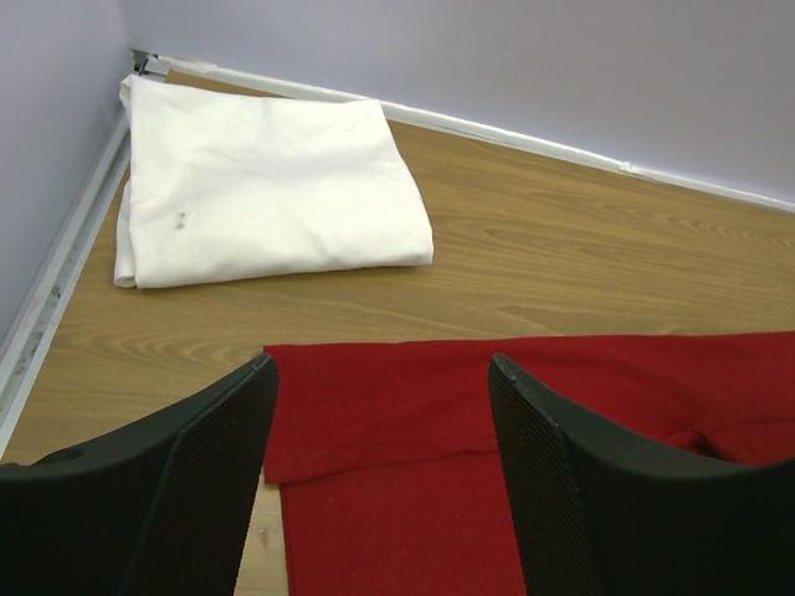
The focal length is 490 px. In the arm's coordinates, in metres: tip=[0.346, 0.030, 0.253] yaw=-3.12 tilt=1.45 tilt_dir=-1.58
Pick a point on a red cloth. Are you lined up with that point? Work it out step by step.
Red cloth: pixel (381, 456)
Going straight down, the gripper lands at: (310, 503)
Error right in the picture ~ 0.050 m
Error up in the picture ~ 0.036 m
Picture right, in the arm's axes = (cos(yaw), sin(yaw)) = (cos(-3.12), sin(-3.12)) = (-1.000, -0.022)
Picture up, in the arm's axes = (-sin(yaw), cos(yaw)) = (0.022, -1.000)
Move = error right * picture right + error up * picture up = 0.050 * (-1.000, -0.022) + 0.036 * (0.022, -1.000) = (-0.049, -0.037) m
New position = tip + move = (0.346, 0.030) + (-0.049, -0.037) = (0.297, -0.007) m
Length of the move = sqrt((-0.049)**2 + (-0.037)**2) = 0.061 m
Lined up (within 0.02 m)? 0.061 >= 0.02, so no
